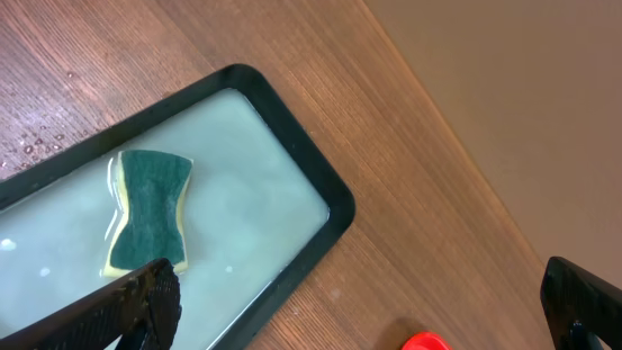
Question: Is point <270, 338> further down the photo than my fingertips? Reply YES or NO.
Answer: YES

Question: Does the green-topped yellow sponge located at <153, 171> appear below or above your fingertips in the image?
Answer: above

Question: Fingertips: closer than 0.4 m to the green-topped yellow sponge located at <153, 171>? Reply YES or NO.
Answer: YES

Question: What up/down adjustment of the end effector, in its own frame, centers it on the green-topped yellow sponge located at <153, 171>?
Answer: down 0.064 m

